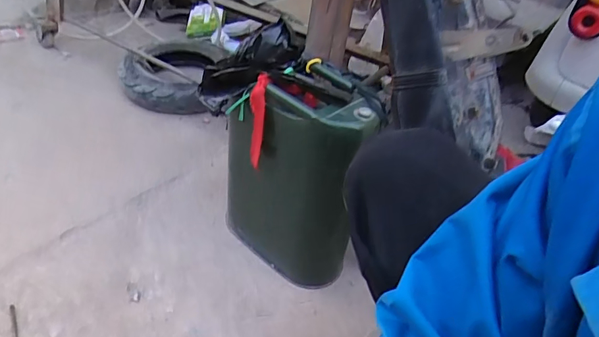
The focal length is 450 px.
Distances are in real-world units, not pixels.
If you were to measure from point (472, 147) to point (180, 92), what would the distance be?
748 millimetres

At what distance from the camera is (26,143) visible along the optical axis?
1.000 meters

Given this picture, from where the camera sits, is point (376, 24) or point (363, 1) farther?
point (363, 1)

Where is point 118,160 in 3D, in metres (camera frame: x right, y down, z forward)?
(-0.412, -0.019, 1.018)

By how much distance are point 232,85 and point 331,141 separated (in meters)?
0.204

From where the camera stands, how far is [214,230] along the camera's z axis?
91.2cm

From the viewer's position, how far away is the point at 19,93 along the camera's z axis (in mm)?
1200

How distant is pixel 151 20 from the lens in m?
1.760

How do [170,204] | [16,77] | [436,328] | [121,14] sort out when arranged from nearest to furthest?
[436,328], [170,204], [16,77], [121,14]

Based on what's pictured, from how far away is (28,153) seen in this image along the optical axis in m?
0.987

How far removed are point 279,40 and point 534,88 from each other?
2.714 feet

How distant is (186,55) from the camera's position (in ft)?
4.647

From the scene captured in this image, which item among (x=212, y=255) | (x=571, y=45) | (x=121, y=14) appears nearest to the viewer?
(x=212, y=255)

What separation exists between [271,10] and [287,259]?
110.9cm

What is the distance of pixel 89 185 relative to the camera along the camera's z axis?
3.150ft

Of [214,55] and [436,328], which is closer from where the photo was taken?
[436,328]

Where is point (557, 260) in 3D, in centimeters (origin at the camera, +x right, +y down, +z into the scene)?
(16.3, 5.8, 28.3)

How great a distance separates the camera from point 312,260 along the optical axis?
0.791 m

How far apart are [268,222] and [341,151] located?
24.7cm

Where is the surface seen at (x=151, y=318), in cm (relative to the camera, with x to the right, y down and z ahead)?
(-24.8, 25.0, 74.7)

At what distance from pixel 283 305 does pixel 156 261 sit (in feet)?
0.819

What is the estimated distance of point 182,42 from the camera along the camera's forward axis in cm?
144.6

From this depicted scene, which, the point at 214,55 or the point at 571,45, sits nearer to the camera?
the point at 571,45
